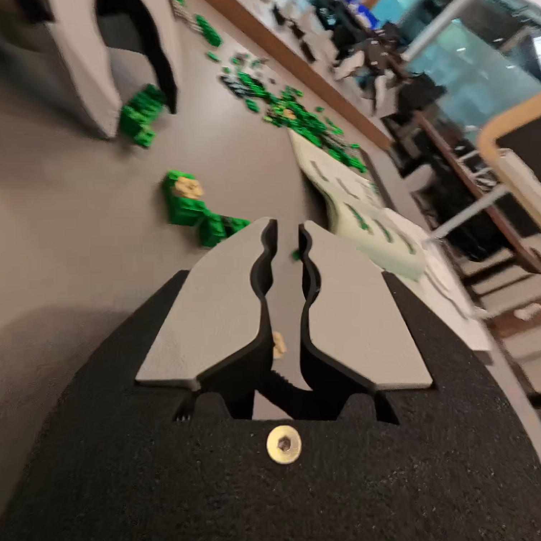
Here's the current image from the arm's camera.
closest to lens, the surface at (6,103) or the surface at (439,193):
surface at (6,103)
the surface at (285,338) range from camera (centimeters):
18.6
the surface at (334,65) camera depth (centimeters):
69.6
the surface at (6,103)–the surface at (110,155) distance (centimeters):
4.8
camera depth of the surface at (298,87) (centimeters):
49.3
